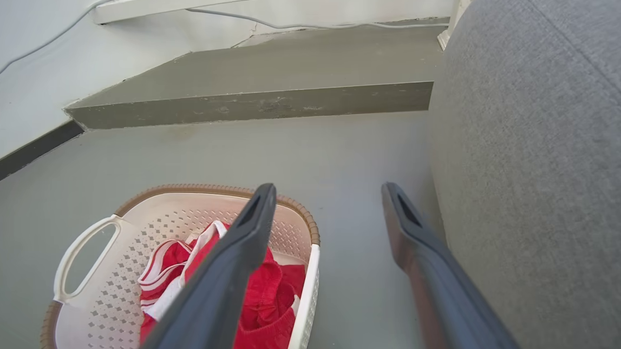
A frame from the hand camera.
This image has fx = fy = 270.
<question>farther from camera: the spot at pixel <475, 222> or the spot at pixel <106, 342>?</question>
<answer>the spot at pixel <106, 342></answer>
<question>If you measured straight from the spot at pixel <29, 133> to the spot at pixel <357, 46> with a ruler, what would you get?</question>
<answer>about 0.878 m</answer>
<question>Which would the camera see as farther away: the spot at pixel <593, 215> or the spot at pixel <29, 133>?</question>
<answer>the spot at pixel <29, 133></answer>
<question>Estimate the camera's range to the spot at pixel <188, 70>.</question>
<answer>about 0.726 m</answer>
<question>If I'm looking through this camera, how far away is the spot at pixel <357, 46>?</question>
<answer>about 0.661 m</answer>
<question>Estimate the camera's range to the spot at pixel <95, 171>.</question>
<answer>about 0.633 m</answer>
